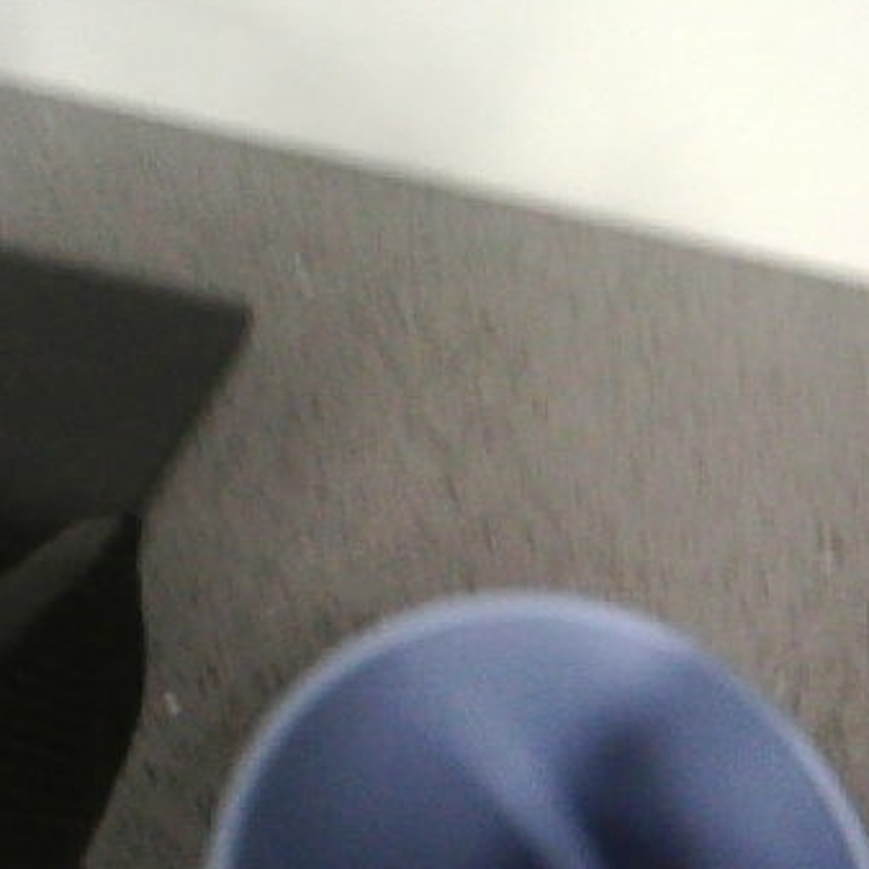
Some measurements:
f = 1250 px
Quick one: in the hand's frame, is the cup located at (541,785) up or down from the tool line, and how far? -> down by 8.7 centimeters
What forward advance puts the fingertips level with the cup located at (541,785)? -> 7.2 centimeters
